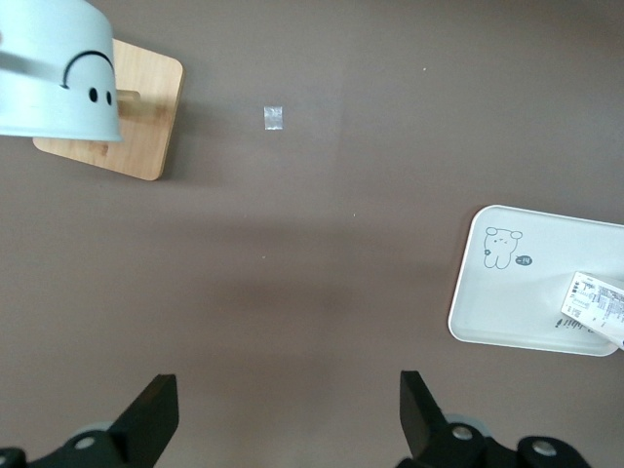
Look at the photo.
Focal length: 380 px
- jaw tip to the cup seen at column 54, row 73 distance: 9.0 in
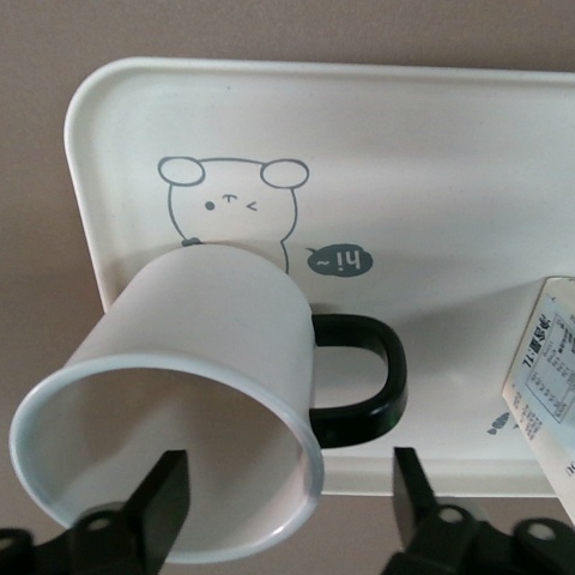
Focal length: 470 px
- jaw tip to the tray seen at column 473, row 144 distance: 5.5 in
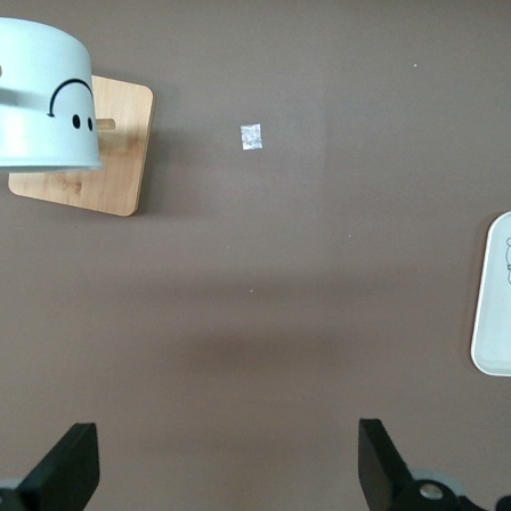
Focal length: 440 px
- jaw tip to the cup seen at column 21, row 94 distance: 9.4 in
